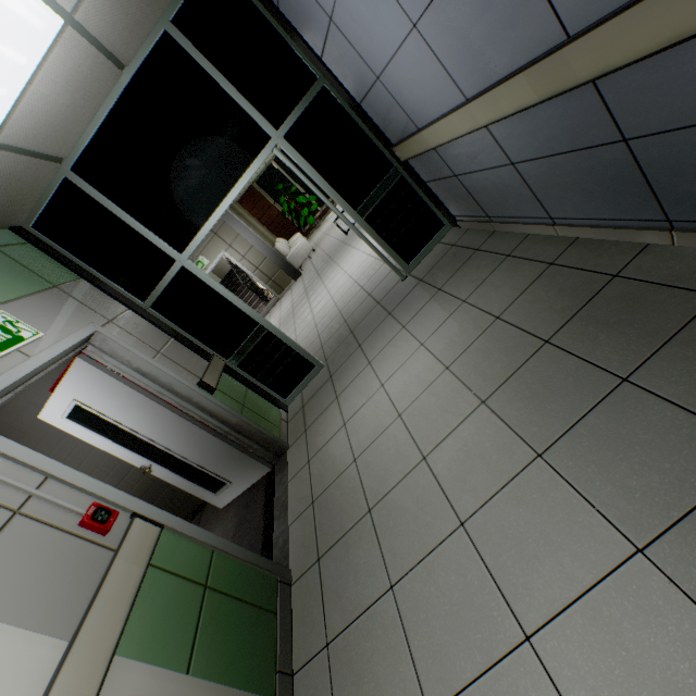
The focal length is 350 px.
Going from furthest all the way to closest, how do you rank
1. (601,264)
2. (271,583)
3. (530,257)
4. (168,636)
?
1. (530,257)
2. (271,583)
3. (601,264)
4. (168,636)

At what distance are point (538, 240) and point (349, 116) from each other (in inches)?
89.6

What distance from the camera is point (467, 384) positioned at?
2287mm

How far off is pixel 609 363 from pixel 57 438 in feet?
17.6

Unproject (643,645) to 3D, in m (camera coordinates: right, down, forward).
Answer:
(0.88, 0.89, 1.04)

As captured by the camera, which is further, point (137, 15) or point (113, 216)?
point (113, 216)

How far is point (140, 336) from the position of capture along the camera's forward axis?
342 centimetres

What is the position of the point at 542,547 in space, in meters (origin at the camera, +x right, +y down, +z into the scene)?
(0.78, 0.80, 1.39)

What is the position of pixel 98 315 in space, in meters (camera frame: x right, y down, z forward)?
(-2.29, -0.29, 3.19)

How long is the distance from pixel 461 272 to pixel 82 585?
3340 millimetres

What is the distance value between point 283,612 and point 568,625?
166 cm

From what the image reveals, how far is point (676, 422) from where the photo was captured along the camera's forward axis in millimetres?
1311

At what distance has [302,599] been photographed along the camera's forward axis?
2.21m

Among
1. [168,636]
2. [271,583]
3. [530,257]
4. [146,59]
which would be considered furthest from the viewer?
[146,59]

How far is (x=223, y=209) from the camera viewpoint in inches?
142

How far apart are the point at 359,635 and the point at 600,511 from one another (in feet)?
4.27

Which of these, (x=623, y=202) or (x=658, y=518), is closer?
(x=658, y=518)

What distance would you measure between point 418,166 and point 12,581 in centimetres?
401

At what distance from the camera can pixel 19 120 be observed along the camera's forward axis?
249 cm

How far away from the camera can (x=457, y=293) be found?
10.2 feet

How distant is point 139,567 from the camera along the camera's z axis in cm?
174

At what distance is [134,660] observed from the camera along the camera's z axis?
57.9 inches

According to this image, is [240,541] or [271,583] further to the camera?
[240,541]
